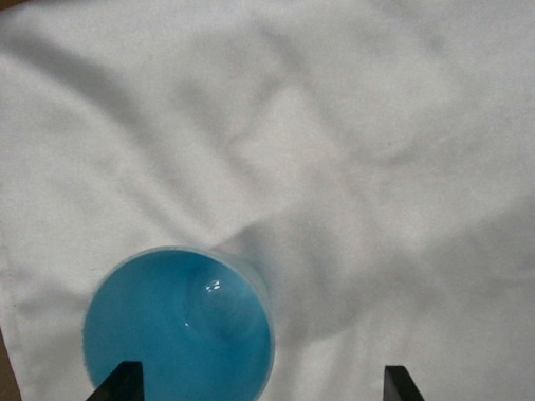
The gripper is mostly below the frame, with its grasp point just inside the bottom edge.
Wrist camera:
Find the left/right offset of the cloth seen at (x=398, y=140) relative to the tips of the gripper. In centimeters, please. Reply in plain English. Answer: 7.3 cm to the right, more or less.
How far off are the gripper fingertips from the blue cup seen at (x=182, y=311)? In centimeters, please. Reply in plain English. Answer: Close to 9.2 cm.
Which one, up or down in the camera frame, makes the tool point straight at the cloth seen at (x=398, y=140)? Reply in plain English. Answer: Camera frame says up.
